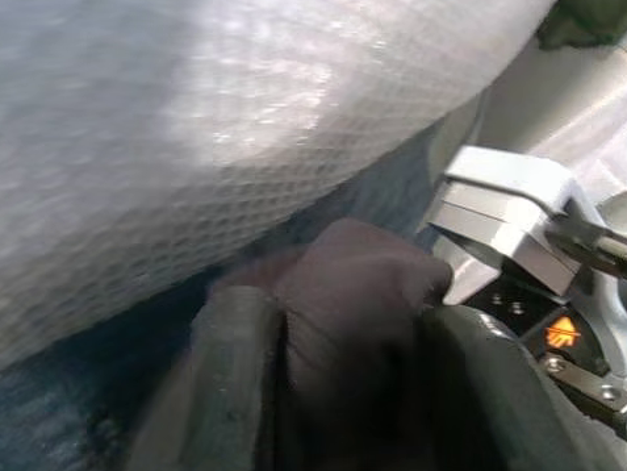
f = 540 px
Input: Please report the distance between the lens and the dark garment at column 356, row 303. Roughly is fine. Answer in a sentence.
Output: Seen from the camera, the dark garment at column 356, row 303 lies at a depth of 9 cm.
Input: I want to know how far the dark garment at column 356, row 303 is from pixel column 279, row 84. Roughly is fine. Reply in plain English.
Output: Straight-line distance, the dark garment at column 356, row 303 to pixel column 279, row 84: 9 cm.
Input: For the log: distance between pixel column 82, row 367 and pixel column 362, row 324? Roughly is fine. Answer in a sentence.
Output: The 3D distance between pixel column 82, row 367 and pixel column 362, row 324 comes to 19 cm.
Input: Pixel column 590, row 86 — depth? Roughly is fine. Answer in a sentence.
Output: From the viewpoint of this photo, pixel column 590, row 86 is 49 cm away.
